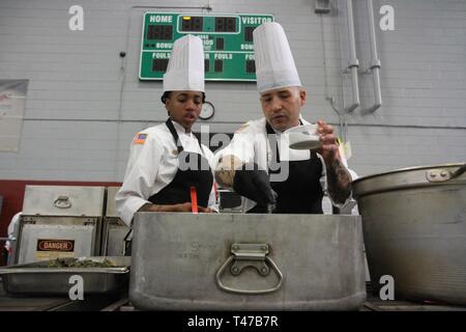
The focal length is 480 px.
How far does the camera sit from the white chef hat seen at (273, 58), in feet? 6.2
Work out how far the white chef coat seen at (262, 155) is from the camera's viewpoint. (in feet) 6.0
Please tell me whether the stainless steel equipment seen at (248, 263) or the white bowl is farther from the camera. white bowl
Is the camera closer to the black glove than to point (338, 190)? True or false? True.
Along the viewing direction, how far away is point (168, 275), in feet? 3.8
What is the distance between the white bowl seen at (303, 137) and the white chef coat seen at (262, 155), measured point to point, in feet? 1.1
